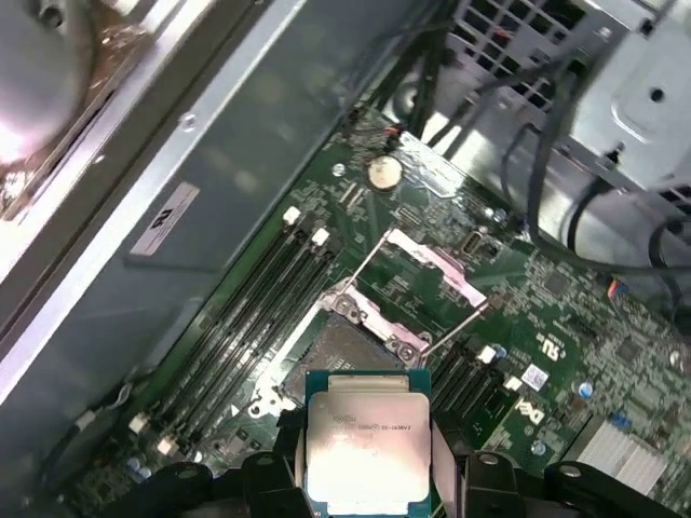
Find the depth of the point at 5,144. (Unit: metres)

0.277 meters

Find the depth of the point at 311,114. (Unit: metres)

0.216 meters

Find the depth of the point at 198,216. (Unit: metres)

0.176 meters

